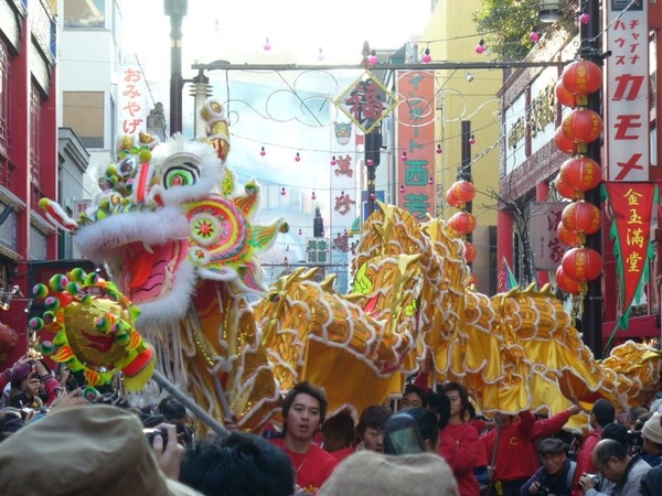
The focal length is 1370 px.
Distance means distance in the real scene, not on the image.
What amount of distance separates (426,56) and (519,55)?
13723mm

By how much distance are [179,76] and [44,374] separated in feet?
15.3

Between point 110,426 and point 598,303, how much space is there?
12.3 meters

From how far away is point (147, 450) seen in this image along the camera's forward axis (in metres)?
2.26

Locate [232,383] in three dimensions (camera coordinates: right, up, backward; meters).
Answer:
(-0.55, -0.75, -7.59)

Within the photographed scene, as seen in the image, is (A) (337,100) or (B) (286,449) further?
(A) (337,100)

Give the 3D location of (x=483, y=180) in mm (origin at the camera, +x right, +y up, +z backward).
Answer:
(4806, 2134, -43062)

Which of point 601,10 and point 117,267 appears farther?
point 601,10

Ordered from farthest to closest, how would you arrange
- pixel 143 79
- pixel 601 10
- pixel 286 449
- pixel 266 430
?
pixel 143 79 → pixel 601 10 → pixel 266 430 → pixel 286 449

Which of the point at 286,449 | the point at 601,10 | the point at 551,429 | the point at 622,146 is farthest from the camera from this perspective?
the point at 601,10

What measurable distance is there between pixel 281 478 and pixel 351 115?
65.3 feet

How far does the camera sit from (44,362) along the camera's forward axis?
2166 cm

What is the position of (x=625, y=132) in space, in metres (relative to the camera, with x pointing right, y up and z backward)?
(3.93, 1.54, -18.31)

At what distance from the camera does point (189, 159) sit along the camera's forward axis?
7551mm

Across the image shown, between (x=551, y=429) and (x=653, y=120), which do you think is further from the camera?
(x=653, y=120)

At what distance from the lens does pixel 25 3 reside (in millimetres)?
23156

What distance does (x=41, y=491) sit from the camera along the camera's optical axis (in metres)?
2.15

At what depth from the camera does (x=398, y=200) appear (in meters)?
42.6

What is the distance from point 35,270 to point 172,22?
226 inches

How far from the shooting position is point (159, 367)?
731 centimetres

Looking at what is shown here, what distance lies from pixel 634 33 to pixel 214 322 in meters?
12.4

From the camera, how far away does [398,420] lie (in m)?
4.68

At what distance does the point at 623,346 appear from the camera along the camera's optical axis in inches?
516
